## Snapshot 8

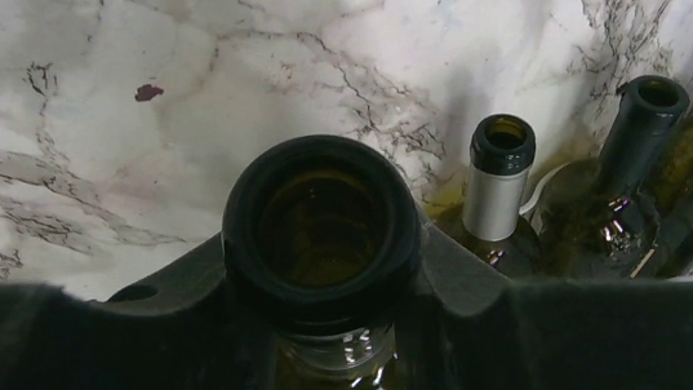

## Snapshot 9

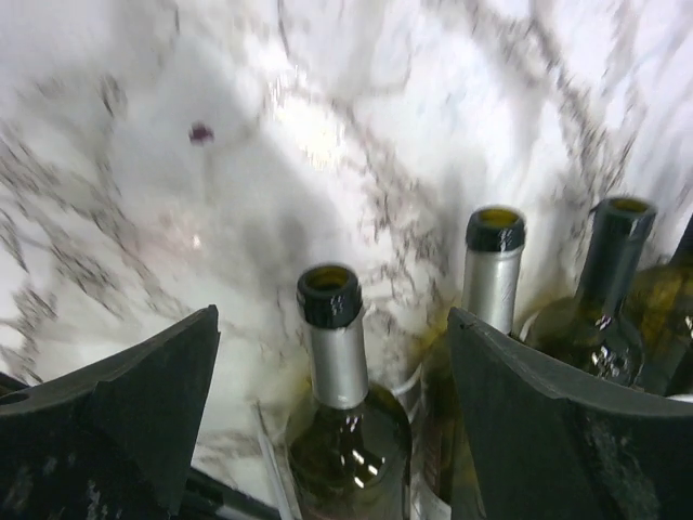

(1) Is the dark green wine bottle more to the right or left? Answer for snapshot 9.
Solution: Right.
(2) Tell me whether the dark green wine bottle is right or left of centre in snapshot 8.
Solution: Right.
